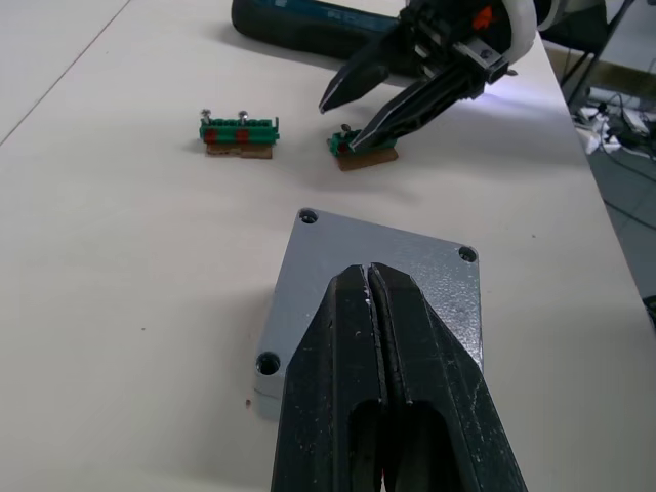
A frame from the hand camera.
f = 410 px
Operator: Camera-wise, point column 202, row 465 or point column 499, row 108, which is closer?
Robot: point column 202, row 465
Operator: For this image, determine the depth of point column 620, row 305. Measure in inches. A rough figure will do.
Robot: 9
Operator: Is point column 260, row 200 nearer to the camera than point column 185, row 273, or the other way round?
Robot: point column 185, row 273
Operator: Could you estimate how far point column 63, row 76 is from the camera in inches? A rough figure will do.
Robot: 11
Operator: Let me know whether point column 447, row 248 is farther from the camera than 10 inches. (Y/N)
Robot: N
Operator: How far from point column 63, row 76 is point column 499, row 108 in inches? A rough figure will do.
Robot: 13
